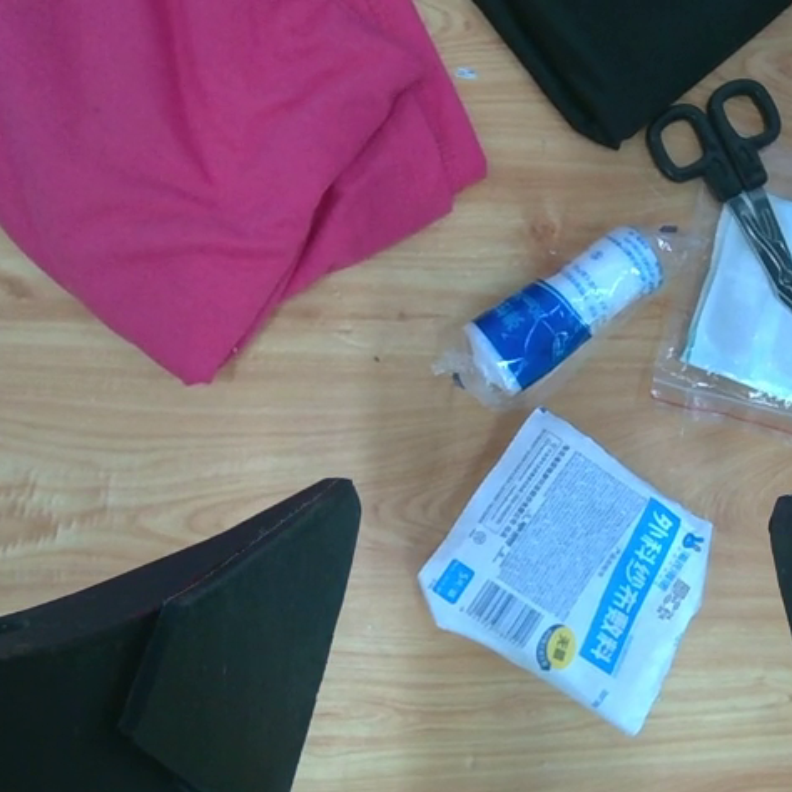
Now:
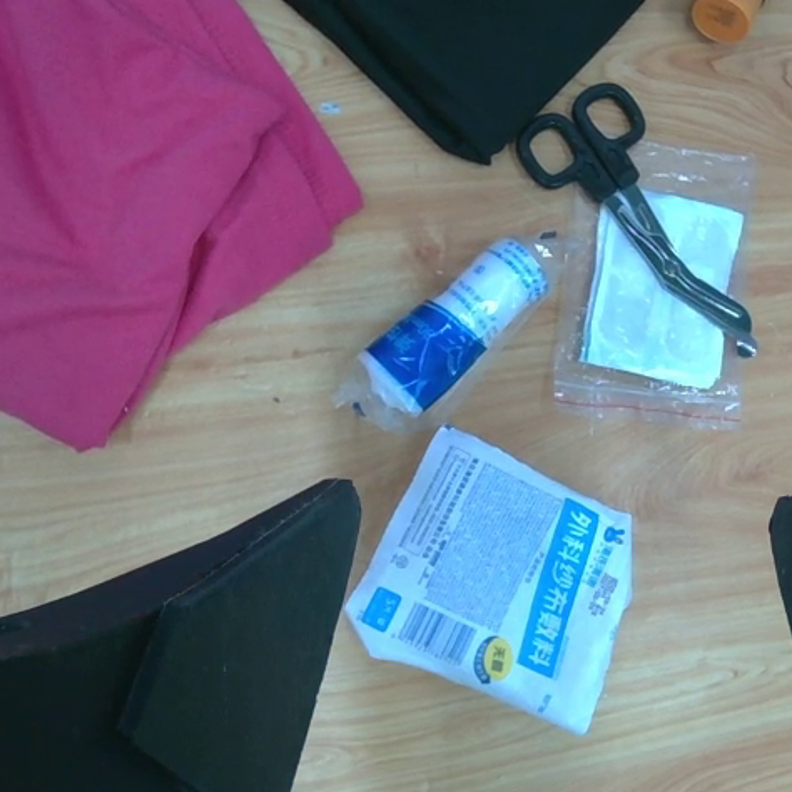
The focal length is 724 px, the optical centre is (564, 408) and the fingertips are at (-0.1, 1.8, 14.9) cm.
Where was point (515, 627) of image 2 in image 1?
[582, 619]
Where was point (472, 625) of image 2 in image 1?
[539, 611]
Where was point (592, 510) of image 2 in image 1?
[674, 513]
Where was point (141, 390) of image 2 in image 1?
[250, 333]
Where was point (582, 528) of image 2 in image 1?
[662, 530]
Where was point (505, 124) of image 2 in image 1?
[639, 110]
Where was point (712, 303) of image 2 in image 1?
out of view
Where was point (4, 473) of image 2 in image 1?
[113, 395]
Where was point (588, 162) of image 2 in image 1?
[718, 159]
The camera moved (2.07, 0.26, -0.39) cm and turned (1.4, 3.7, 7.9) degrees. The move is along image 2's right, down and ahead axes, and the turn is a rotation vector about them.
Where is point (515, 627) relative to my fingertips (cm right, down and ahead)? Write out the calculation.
In image 1: (582, 619)
Lens distortion: small
With the camera's turn undone = (582, 619) rotated by (-1.4, -3.7, -7.9) degrees = (566, 637)
Disparity in x = 566 - 515 = 51 px
Pixels from centre = 566 - 564 = 2 px
Depth = (focal length · move right - pixels from centre · move ahead) / disparity = (724 · 2.07 - 2 · (-0.39)) / 51 = (1498.68 - (-0.78)) / 51 = 1499.46 / 51 = 29.4 cm
Right of the camera = (x - centre x) · depth / focal length = (515 - 564) · 29.4 / 724 = -2.0 cm
Down from the camera = (y - centre y) · depth / focal length = (627 - 408) · 29.4 / 724 = 8.9 cm
From the fingertips = (right, down, depth) - fingertips = (-2.0, 8.9, 29.4) - (-0.1, 1.8, 14.9) = (-1.9, 7.1, 14.5) cm
Between the fingers? no
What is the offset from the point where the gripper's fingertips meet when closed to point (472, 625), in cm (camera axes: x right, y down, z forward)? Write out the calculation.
In image 1: (539, 611)
Lens distortion: small
With the camera's turn undone = (539, 611) rotated by (-1.4, -3.7, -7.9) degrees = (522, 636)
Disparity in x = 522 - 472 = 50 px
Pixels from centre = 522 - 564 = -42 px
Depth = (focal length · move right - pixels from centre · move ahead) / disparity = (724 · 2.07 - (-42) · (-0.39)) / 50 = (1498.68 - 16.38) / 50 = 1482.3 / 50 = 29.6 cm
Right of the camera = (x - centre x) · depth / focal length = (472 - 564) · 29.6 / 724 = -3.8 cm
Down from the camera = (y - centre y) · depth / focal length = (625 - 408) · 29.6 / 724 = 8.9 cm
From the fingertips = (right, down, depth) - fingertips = (-3.8, 8.9, 29.6) - (-0.1, 1.8, 14.9) = (-3.7, 7.1, 14.7) cm
Between the fingers? no
